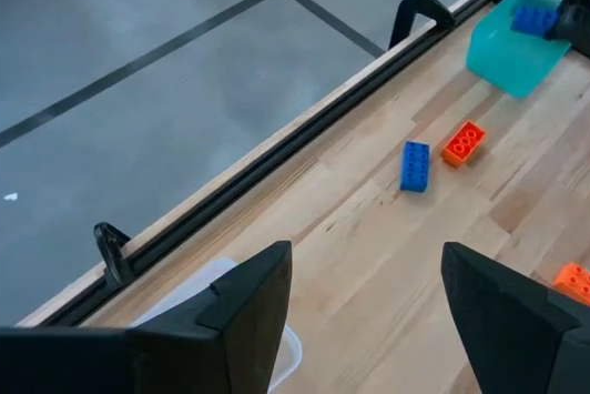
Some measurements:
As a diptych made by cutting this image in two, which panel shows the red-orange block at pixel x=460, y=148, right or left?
Right.
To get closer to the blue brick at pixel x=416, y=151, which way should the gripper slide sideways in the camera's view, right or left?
Right.
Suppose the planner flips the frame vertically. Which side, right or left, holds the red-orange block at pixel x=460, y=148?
Right.
